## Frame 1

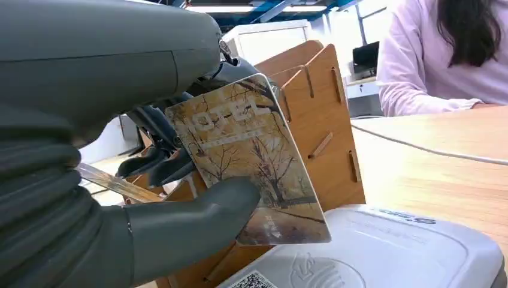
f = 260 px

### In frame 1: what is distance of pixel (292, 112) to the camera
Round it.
16 cm

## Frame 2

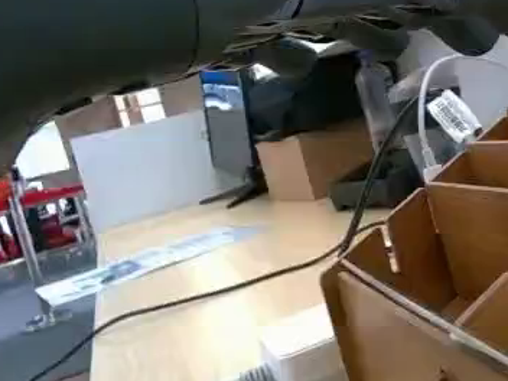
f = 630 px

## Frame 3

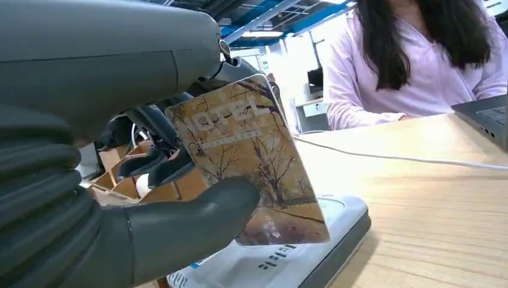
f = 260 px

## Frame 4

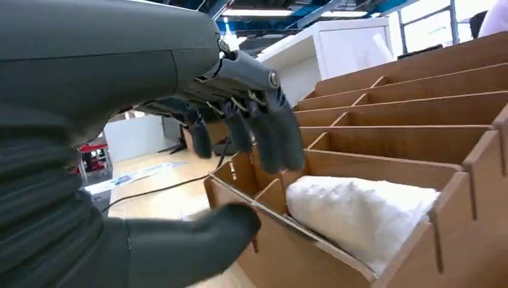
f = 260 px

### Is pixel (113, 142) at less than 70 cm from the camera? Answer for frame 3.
no

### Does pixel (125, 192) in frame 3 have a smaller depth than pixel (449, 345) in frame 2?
no

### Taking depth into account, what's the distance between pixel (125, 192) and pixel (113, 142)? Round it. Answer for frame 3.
89 cm

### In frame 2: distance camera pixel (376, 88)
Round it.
90 cm

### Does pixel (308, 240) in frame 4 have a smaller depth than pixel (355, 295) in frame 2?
yes

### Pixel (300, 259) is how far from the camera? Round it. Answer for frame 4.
12 cm

